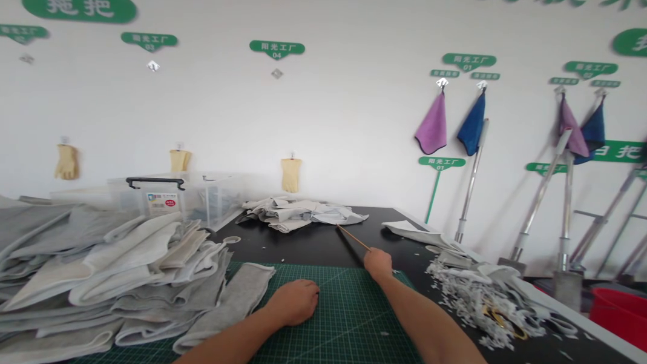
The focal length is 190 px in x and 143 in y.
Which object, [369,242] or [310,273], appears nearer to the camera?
[310,273]

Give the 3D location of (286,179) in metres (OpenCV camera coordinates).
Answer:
(-0.263, -0.022, 1.302)

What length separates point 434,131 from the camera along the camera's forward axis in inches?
48.61

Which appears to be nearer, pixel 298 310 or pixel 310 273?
pixel 298 310

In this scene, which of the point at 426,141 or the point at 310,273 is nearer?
the point at 310,273

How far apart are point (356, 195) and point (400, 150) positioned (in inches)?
19.78

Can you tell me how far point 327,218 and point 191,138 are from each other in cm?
114.5

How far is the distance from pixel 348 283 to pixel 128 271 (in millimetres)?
468

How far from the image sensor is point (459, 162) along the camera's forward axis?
1.360 metres

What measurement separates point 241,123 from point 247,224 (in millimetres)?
842

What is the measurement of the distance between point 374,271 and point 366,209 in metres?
0.811

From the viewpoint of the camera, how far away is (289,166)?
1.284 metres

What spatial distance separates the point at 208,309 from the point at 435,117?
1.551 m

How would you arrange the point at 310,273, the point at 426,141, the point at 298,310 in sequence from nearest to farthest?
the point at 298,310
the point at 310,273
the point at 426,141

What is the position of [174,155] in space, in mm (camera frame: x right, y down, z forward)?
(-1063, -250, 1282)

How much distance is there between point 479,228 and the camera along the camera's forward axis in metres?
1.542

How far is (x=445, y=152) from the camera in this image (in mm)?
1317

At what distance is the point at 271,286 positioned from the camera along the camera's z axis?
17.27 inches

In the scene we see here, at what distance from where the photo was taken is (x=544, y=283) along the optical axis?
69.68 inches

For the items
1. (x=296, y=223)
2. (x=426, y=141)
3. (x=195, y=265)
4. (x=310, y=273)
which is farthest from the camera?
(x=426, y=141)

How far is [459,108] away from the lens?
1.223 metres

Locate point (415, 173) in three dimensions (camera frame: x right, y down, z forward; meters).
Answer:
(0.650, -0.078, 1.356)

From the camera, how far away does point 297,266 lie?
21.10 inches
